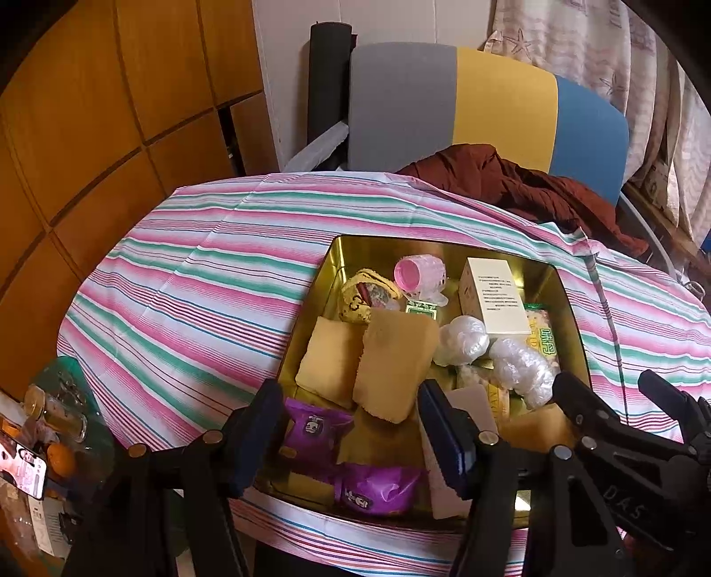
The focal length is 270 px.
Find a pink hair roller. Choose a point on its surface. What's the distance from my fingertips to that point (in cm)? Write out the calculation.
Where the fingertips would meet: at (348, 380), depth: about 13.1 cm
Pink hair roller: at (420, 275), depth: about 25.0 cm
Forward = object depth - fingertip depth = 25.0 - 13.1 = 11.9 cm
Right of the fingertips: about 6.8 cm
Down from the fingertips: about -6.7 cm
Total distance = sqrt(forward^2 + right^2 + down^2) = sqrt(11.9^2 + 6.8^2 + (-6.7)^2) = 15.3 cm
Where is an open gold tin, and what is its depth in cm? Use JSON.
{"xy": [311, 320], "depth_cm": 25.2}
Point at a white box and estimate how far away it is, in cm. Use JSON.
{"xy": [493, 298], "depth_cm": 23.1}
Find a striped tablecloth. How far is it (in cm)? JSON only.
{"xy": [200, 284], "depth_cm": 34.0}
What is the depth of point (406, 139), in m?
0.803
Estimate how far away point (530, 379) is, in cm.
18.4
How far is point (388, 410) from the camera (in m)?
0.171
